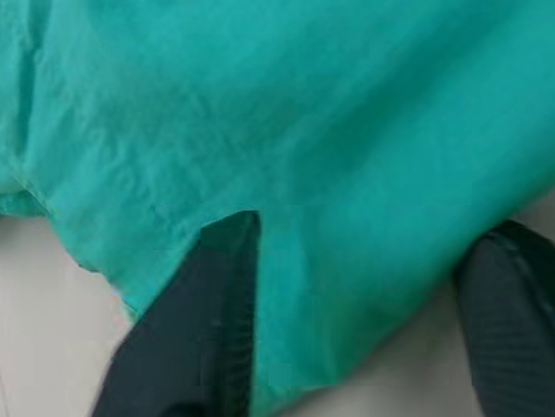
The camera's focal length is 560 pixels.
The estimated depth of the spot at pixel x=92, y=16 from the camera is 4.6 inches.
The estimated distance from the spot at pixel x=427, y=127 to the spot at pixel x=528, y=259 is 1.0 inches.
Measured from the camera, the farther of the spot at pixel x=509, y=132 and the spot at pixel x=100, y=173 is the spot at pixel x=100, y=173.
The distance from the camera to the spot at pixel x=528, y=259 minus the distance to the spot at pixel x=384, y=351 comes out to -1.5 inches.
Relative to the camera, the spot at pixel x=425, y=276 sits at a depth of 3.4 inches.
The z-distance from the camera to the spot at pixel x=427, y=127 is 3.2 inches.
